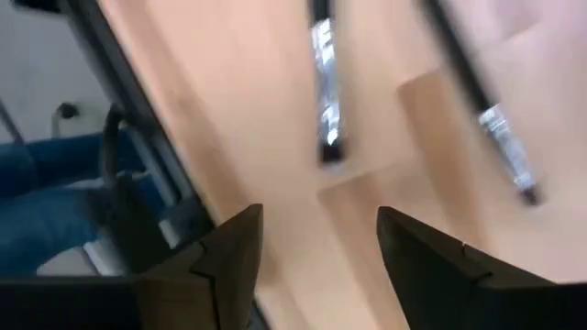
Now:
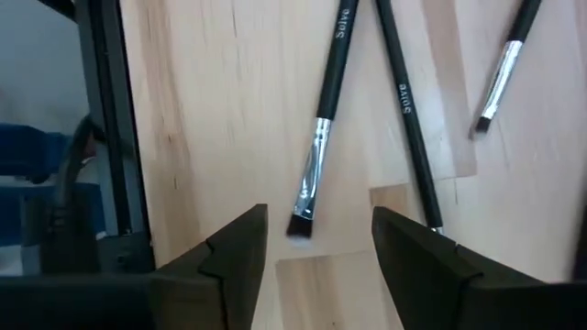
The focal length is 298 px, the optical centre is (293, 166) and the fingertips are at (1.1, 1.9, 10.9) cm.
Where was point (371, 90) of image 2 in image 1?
out of view
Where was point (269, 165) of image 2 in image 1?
[280, 100]
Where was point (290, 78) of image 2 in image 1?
out of view
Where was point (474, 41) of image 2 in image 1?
out of view
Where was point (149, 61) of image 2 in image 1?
[136, 36]
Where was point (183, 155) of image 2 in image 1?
[200, 116]
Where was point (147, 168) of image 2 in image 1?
[176, 136]
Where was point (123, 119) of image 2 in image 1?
[137, 98]
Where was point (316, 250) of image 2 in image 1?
[354, 170]
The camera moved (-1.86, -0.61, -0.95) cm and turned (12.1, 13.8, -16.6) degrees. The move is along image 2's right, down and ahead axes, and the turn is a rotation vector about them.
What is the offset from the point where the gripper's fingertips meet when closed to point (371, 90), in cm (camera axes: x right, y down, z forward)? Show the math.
Same point in image 1: out of view, so can't triangulate
Depth ≈ 12.2 cm
Right of the camera = (x − centre x) × depth ÷ focal length = (371 − 293) × 12.2 ÷ 298 = 3.2 cm
Down from the camera = (y − centre y) × depth ÷ focal length = (90 − 166) × 12.2 ÷ 298 = -3.1 cm
Offset = (right, down, depth) − fingertips = (3.2, -3.1, 12.2) − (1.1, 1.9, 10.9) = (2.1, -5.0, 1.3) cm
Between the fingers? no
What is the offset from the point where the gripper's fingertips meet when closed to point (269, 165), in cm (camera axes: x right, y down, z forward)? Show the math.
Same point in image 1: (280, 100)
Lens distortion: small
Without the rotation = (280, 100) rotated by (-12.1, -13.8, 16.6) degrees = (219, 151)
Disparity in x = 219 − 269 = -50 px
Pixels from centre = 219 − 293 = -74 px
Depth = (focal length × move right − pixels from centre × move ahead) ÷ disparity = (298 × (-1.86) − (-74) × (-0.95)) ÷ (-50) = (-554.28 − 70.3) ÷ (-50) = -624.58 ÷ (-50) = 12.5 cm
Right of the camera = (x − centre x) × depth ÷ focal length = (269 − 293) × 12.5 ÷ 298 = -1.0 cm
Down from the camera = (y − centre y) × depth ÷ focal length = (165 − 166) × 12.5 ÷ 298 = 0.0 cm
Offset = (right, down, depth) − fingertips = (-1.0, 0.0, 12.5) − (1.1, 1.9, 10.9) = (-2.1, -1.9, 1.6) cm
Between the fingers? no
